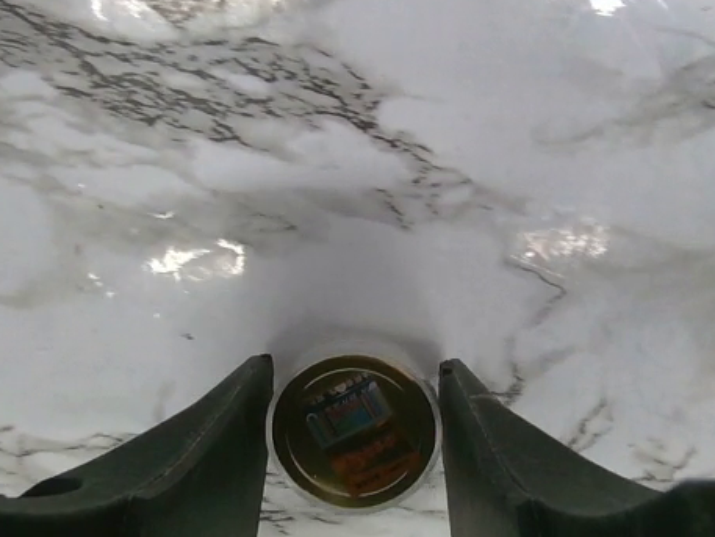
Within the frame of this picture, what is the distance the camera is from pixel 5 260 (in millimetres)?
147

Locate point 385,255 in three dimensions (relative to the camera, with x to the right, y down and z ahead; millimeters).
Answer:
(7, -3, 144)

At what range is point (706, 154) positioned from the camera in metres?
0.134

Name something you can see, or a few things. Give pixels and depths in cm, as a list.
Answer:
- small round disc (352, 428): 14.0 cm

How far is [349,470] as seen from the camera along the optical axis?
14.2 cm

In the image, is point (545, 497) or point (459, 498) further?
point (459, 498)

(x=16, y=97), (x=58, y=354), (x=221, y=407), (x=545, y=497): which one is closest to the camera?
(x=545, y=497)

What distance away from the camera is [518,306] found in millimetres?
148

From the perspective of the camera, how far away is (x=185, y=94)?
132mm

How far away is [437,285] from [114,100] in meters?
0.082

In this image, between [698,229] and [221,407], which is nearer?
[221,407]

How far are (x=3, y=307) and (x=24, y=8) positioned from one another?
0.069m

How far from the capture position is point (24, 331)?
0.153 metres

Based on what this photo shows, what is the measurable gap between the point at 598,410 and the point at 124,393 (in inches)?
4.91

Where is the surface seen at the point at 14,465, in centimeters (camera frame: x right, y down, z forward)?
(-9.4, 5.4, 16.8)

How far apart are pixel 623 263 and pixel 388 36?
0.075 metres

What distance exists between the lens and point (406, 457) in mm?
142

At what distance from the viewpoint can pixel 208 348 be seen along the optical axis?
154mm
